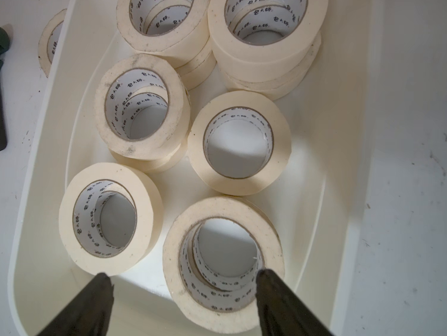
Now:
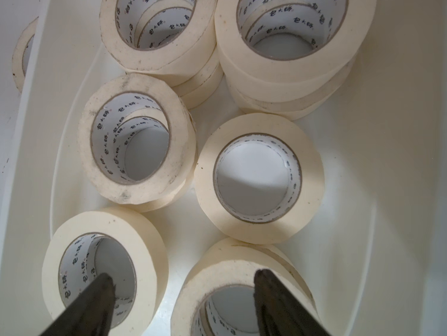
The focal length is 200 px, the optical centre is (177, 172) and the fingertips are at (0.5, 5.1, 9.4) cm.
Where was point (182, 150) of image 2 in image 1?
[178, 113]
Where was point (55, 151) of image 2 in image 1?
[73, 119]
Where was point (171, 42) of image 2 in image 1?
[173, 30]
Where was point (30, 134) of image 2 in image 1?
[54, 101]
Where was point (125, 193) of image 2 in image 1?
[131, 148]
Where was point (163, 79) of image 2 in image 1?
[165, 58]
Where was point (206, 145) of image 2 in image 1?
[198, 116]
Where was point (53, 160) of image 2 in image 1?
[71, 126]
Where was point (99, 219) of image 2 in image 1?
[109, 169]
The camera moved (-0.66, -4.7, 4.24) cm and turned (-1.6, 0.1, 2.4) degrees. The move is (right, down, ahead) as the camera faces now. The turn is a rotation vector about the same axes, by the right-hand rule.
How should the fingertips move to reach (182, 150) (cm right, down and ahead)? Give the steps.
Match in image 1: (178, 113)
Lens distortion: small, but non-square pixels can throw off triangulation
Depth by eye ≈ 17.1 cm
Right of the camera ≈ 0.4 cm
Down from the camera ≈ -1.7 cm
Offset = (right, down, depth) − fingertips = (0.4, -1.7, 17.1) − (0.5, 5.1, 9.4) = (-0.1, -6.8, 7.7) cm
Between the fingers? no
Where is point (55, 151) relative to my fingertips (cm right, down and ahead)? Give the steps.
Match in image 1: (73, 119)
Lens distortion: small, but non-square pixels can throw off triangulation
Depth by eye ≈ 22.6 cm
Right of the camera ≈ -13.9 cm
Down from the camera ≈ -2.2 cm
Offset = (right, down, depth) − fingertips = (-13.9, -2.2, 22.6) − (0.5, 5.1, 9.4) = (-14.4, -7.3, 13.2) cm
Between the fingers? no
